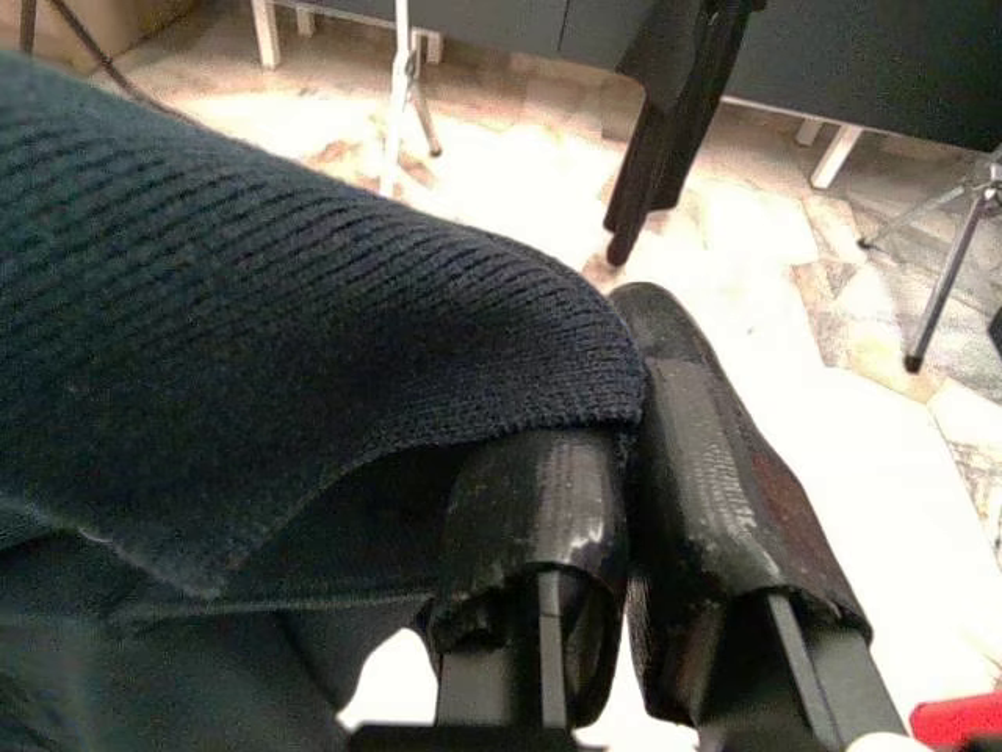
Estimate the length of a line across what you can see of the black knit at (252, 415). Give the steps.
Actual size ≈ 4.2 cm
Opposite edges: (187, 591), (339, 183)
Size in the image = sqrt((339 - 187)^2 + (591 - 183)^2) = 435 px
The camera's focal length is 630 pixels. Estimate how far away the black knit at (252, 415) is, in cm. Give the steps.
Distance = focal length * actual size / size in the image = 630 * 4.2 / 435 = 6.1 cm
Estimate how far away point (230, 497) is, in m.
0.061
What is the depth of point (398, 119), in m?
1.047
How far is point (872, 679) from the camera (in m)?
0.060
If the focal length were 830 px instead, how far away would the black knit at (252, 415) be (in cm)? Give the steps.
Distance = focal length * actual size / size in the image = 830 * 4.2 / 435 = 8.0 cm
